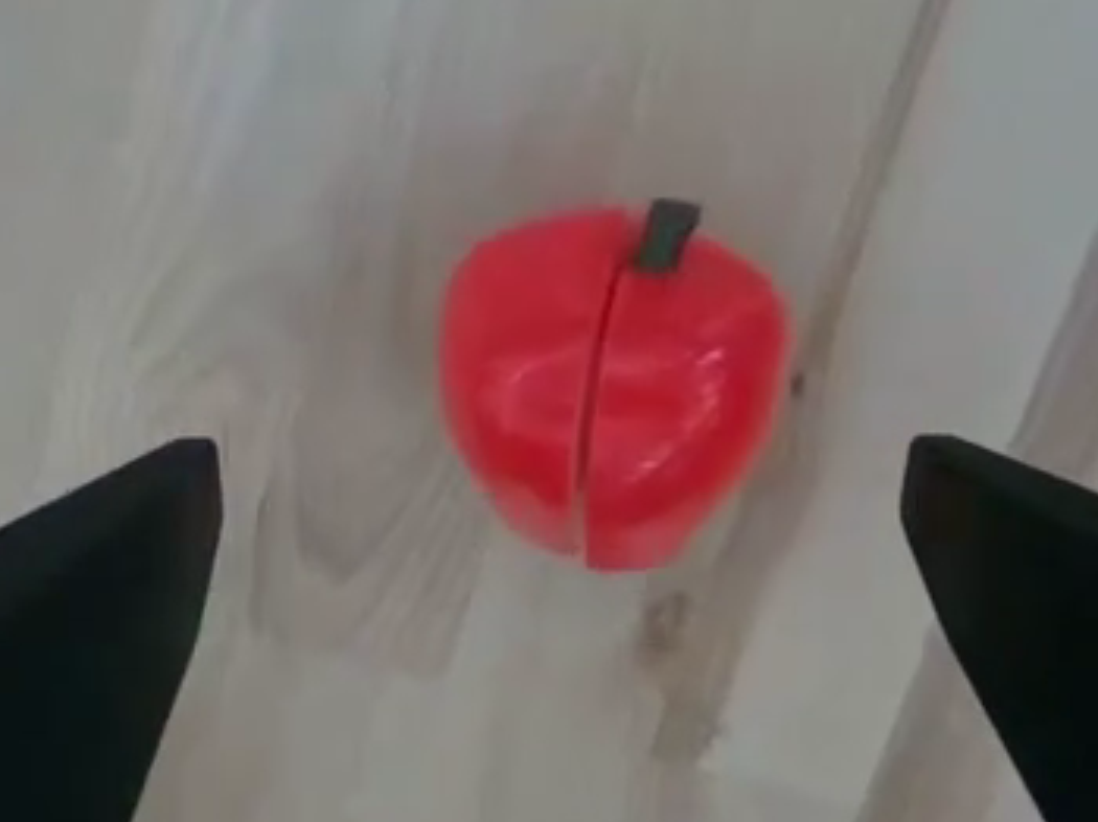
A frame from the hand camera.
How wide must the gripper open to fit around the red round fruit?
About 56 mm.
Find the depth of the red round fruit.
About 149 mm.
